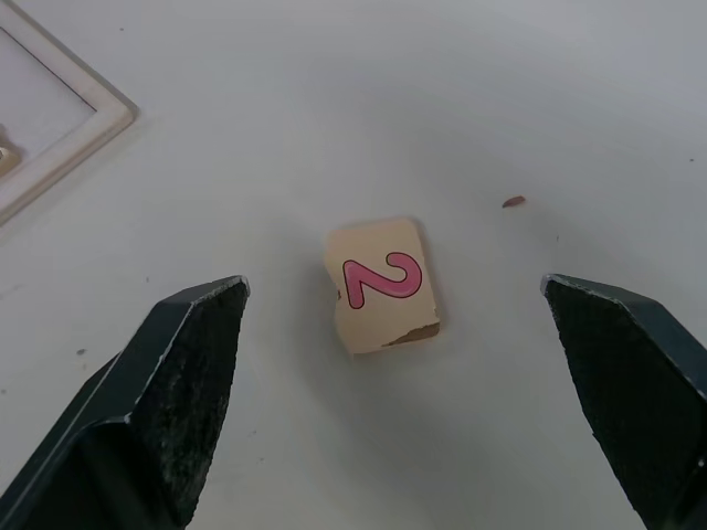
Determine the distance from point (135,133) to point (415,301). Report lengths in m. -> about 0.108 metres
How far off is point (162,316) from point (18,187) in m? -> about 0.107 metres
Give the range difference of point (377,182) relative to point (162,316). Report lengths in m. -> about 0.063 metres
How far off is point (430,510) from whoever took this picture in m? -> about 0.092 metres
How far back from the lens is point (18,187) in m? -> about 0.136 metres
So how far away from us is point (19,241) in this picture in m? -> about 0.131 metres
